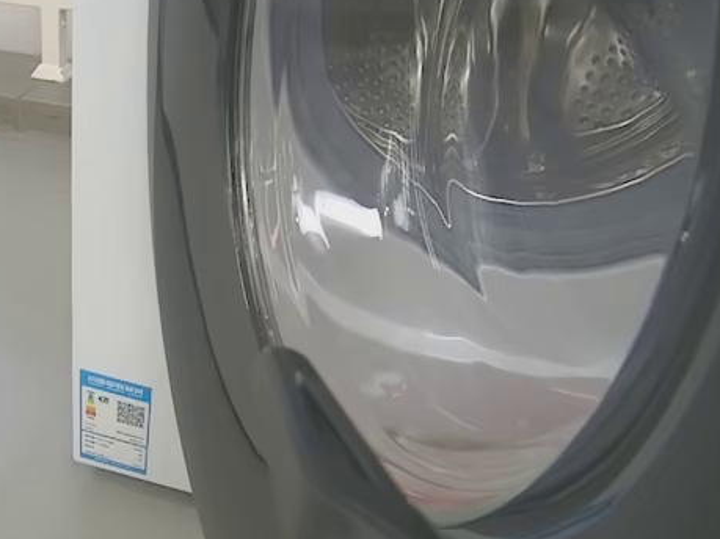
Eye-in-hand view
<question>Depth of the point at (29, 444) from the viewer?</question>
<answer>The z-distance from the camera to the point at (29, 444) is 73.2 centimeters.</answer>
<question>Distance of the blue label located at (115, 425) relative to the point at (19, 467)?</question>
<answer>Straight-line distance, the point at (19, 467) to the blue label located at (115, 425): 13.3 centimeters.</answer>
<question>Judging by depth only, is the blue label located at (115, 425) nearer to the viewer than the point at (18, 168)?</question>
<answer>yes</answer>
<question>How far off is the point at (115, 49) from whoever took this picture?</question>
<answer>The camera depth at the point at (115, 49) is 48.9 centimeters.</answer>
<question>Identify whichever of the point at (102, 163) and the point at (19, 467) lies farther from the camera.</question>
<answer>Between the point at (102, 163) and the point at (19, 467), the greater distance from the camera belongs to the point at (19, 467).</answer>
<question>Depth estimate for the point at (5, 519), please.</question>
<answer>The camera depth at the point at (5, 519) is 65.3 centimeters.</answer>
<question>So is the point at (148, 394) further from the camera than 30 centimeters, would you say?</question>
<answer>yes</answer>
